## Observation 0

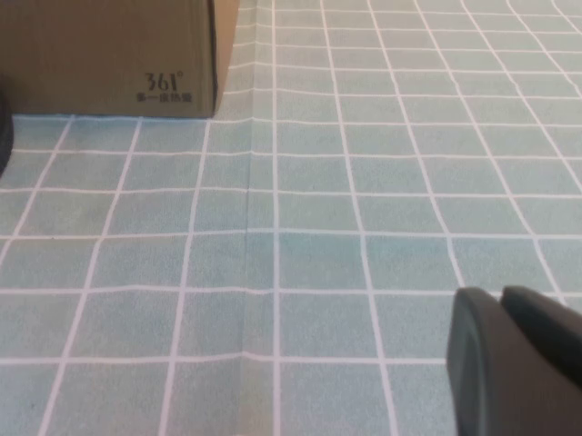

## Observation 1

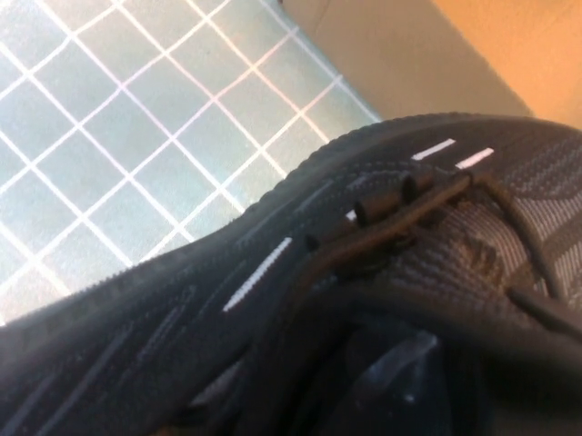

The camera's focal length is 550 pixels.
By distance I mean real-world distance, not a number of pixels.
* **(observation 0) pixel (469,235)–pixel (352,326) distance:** 10cm.
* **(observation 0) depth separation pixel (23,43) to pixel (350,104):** 8cm.
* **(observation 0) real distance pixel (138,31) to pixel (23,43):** 8cm.
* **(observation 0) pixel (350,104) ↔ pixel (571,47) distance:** 25cm.
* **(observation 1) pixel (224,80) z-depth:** 45cm.
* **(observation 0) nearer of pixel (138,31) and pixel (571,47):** Pixel (138,31).
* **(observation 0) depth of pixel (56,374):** 25cm.
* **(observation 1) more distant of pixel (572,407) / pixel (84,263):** Pixel (84,263).
